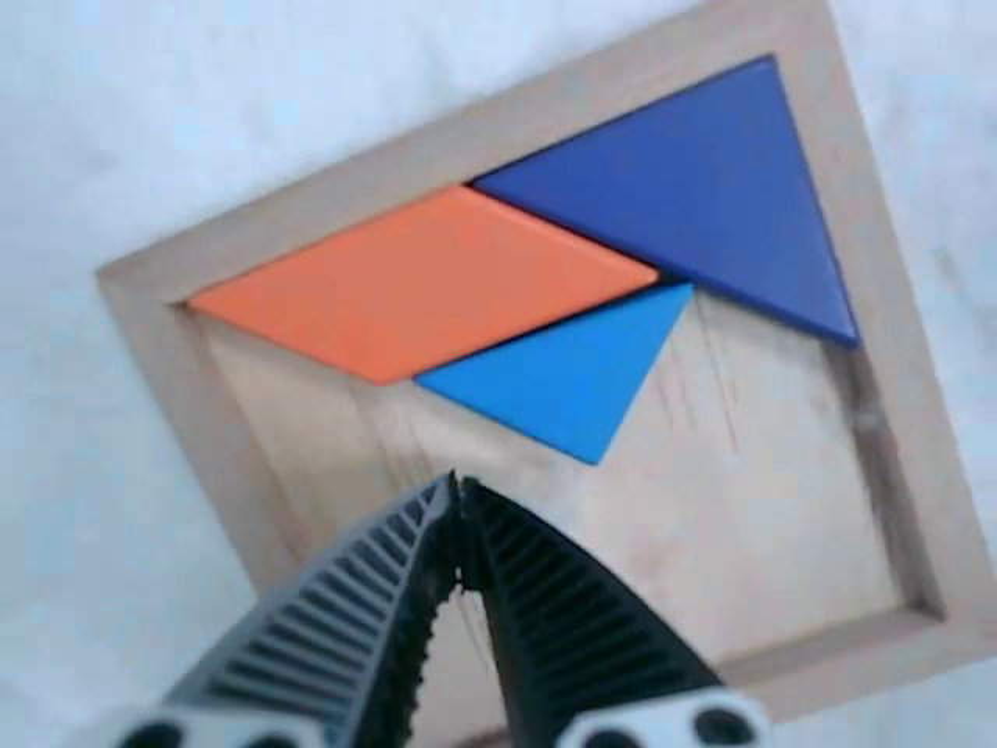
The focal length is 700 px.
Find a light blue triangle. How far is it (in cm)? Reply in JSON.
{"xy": [570, 376], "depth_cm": 11.3}
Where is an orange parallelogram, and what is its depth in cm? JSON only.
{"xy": [419, 281], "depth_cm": 11.1}
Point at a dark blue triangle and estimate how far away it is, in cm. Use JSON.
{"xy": [701, 189], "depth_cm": 10.8}
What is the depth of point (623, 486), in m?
0.125
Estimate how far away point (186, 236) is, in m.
0.111
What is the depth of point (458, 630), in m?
0.132
